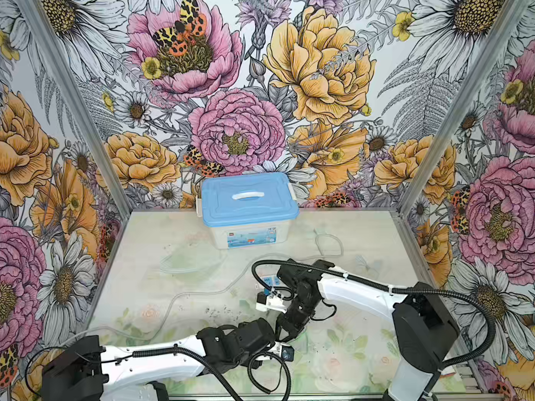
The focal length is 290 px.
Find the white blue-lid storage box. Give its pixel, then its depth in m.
(240, 210), 0.999 m
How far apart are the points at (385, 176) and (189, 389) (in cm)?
102.4
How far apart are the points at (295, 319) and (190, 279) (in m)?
0.444
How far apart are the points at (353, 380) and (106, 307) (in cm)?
79.6
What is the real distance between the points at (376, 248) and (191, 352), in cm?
84.2
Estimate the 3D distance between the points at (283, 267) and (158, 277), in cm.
50.5
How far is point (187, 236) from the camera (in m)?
1.158
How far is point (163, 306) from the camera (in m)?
0.958
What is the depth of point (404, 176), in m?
1.159
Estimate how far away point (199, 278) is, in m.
1.031
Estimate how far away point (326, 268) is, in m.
0.649
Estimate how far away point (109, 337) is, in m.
0.893
